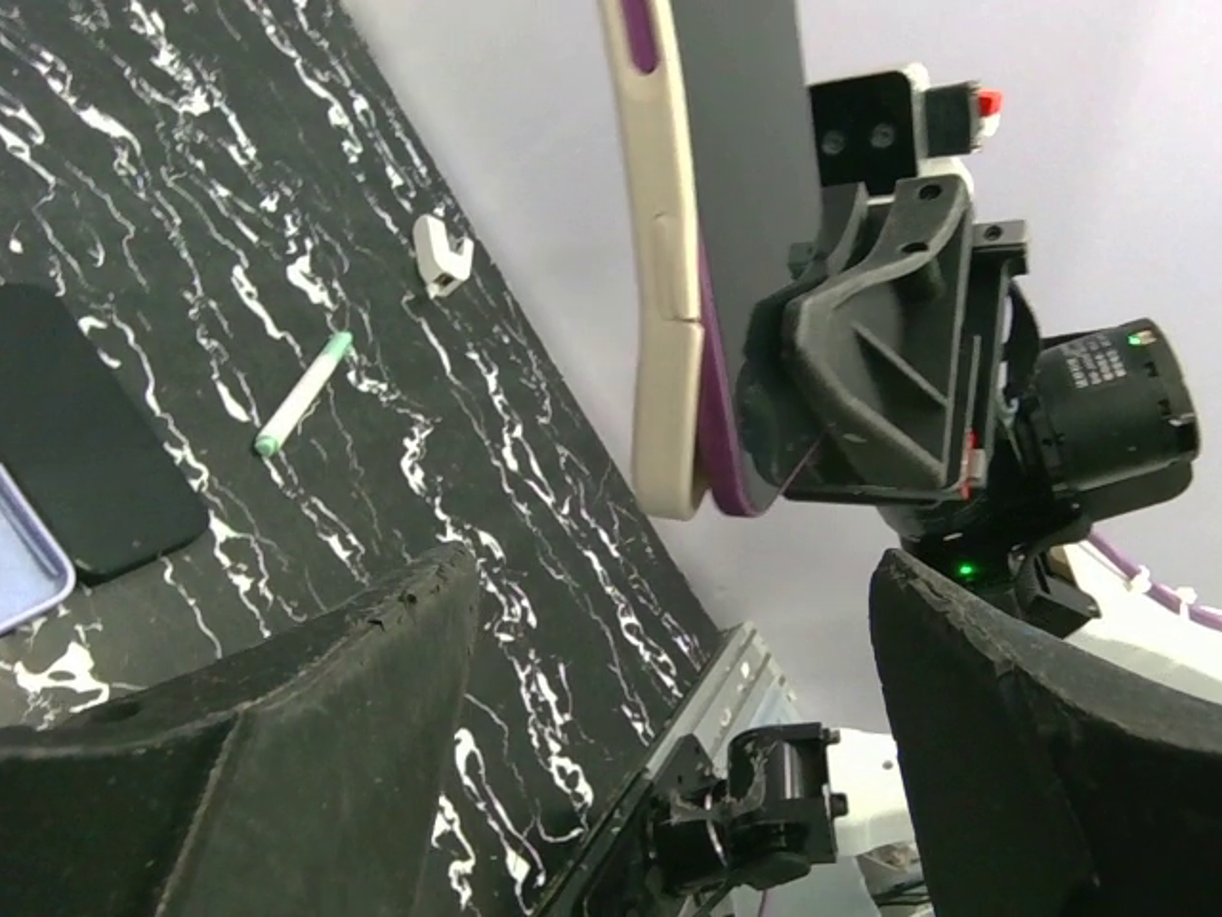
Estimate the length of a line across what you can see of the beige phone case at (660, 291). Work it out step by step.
Actual span ≈ 7.9 cm
Endpoints: (646, 74), (676, 518)
Span in pixels = √((676 − 646)² + (518 − 74)²) = 445 px
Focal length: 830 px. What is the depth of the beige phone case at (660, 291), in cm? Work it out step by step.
Distance from the camera = focal length × actual span / span in pixels = 830 × 7.9 / 445 = 14.7 cm
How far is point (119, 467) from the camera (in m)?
0.393
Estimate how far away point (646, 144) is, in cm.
13.9
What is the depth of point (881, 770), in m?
0.507
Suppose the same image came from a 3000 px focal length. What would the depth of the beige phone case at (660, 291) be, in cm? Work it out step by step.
Distance from the camera = focal length × actual span / span in pixels = 3000 × 7.9 / 445 = 53.3 cm
